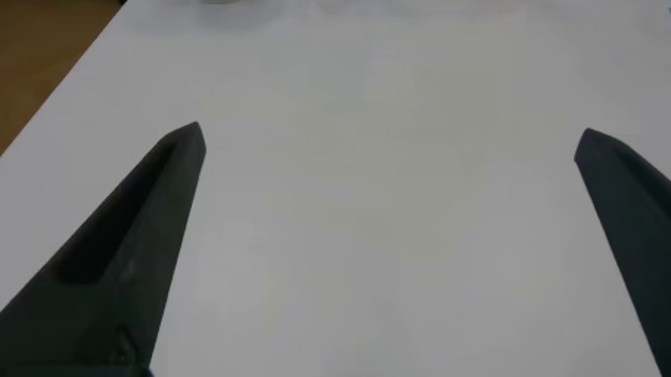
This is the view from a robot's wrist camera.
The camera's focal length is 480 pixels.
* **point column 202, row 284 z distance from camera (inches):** 10.2
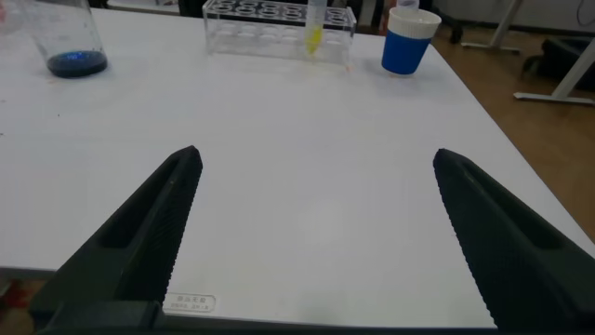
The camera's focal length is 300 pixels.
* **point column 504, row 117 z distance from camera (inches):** 73.7
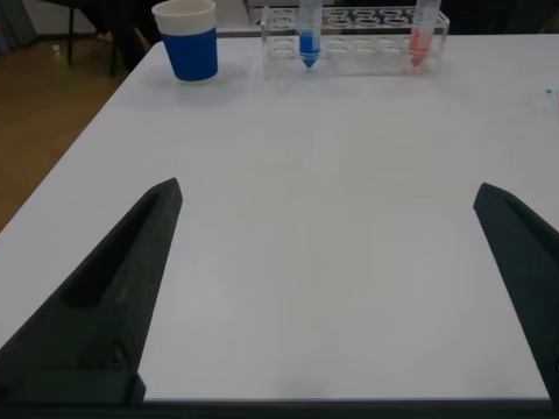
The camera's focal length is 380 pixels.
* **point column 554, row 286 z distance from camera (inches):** 3.3
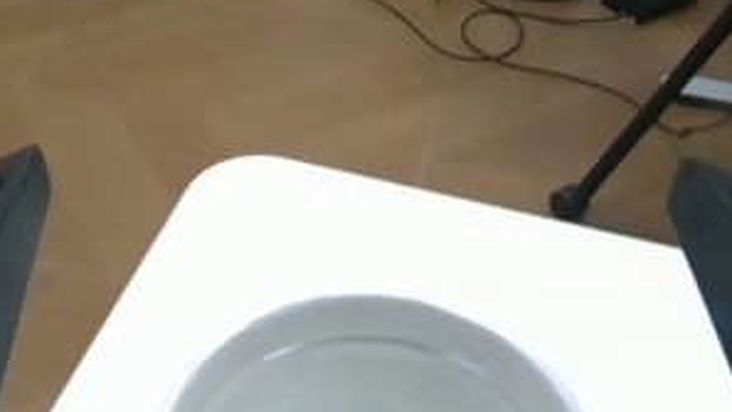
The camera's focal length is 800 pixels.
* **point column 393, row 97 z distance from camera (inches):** 58.9
